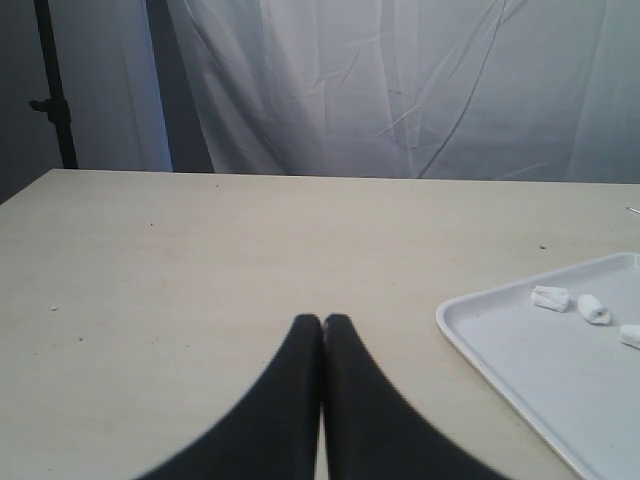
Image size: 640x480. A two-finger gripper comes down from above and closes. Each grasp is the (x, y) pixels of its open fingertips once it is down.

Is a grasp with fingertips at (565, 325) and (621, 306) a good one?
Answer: Yes

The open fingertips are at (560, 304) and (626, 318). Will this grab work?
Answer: No

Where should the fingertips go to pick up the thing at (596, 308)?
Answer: [[574, 290], [610, 336]]

